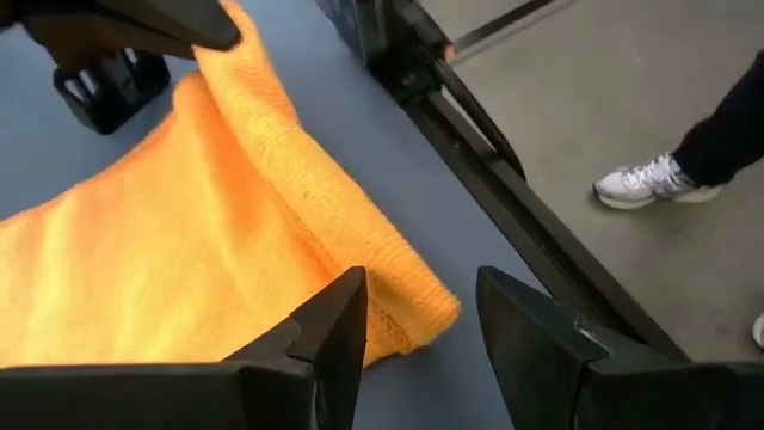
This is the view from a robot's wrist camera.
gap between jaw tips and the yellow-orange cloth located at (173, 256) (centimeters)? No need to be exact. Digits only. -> 12
